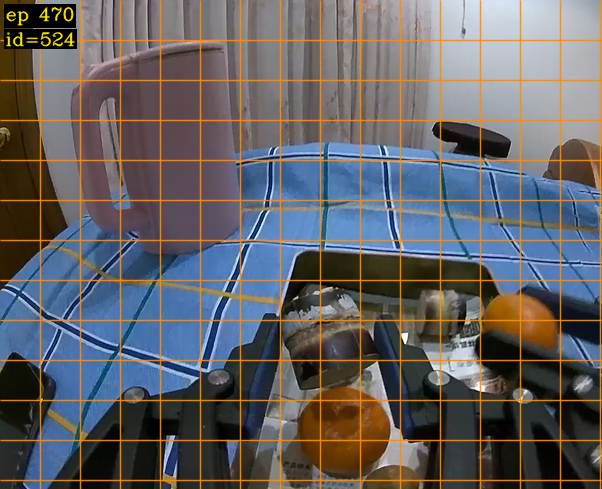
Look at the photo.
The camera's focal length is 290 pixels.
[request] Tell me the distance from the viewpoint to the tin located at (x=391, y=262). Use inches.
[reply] 8.1
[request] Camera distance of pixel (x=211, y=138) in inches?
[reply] 10.4
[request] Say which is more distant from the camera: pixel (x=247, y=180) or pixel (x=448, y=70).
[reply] pixel (x=448, y=70)
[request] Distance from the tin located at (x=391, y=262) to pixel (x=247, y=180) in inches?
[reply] 10.1
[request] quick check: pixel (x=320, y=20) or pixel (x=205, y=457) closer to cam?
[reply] pixel (x=205, y=457)
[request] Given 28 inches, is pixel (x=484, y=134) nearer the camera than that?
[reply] no
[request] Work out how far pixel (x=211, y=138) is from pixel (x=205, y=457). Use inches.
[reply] 10.7
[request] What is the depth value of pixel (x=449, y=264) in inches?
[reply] 7.7
